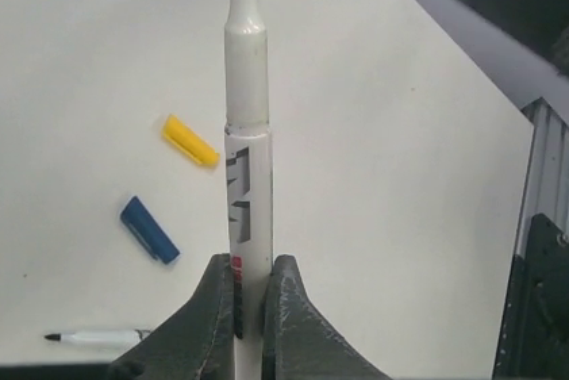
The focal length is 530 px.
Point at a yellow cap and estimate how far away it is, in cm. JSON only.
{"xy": [189, 141], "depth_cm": 33.2}
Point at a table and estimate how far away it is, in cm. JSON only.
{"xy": [10, 12], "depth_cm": 30.6}
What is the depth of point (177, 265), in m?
0.30
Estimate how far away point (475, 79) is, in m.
0.61
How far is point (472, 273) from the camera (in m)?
0.46
